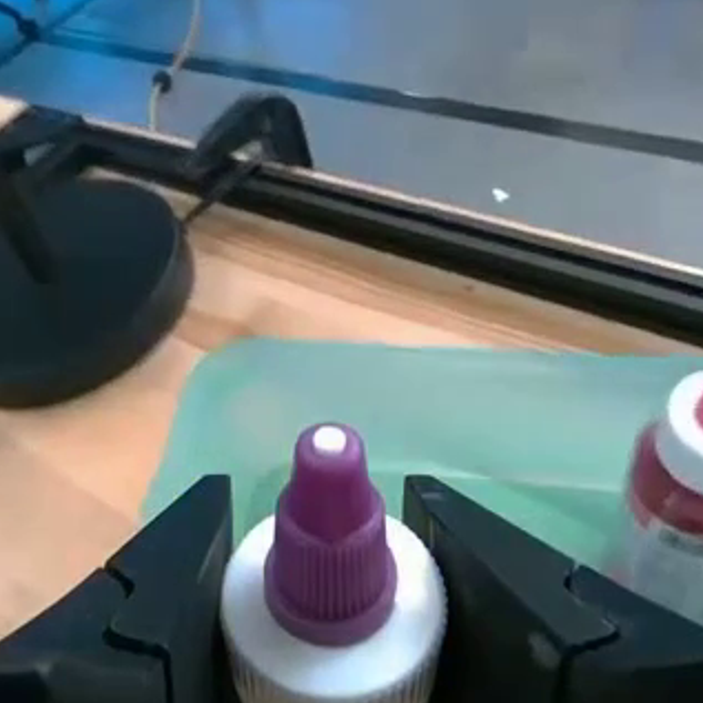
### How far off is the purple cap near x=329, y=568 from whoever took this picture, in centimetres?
about 7.6 cm

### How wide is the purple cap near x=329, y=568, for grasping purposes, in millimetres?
about 12 mm

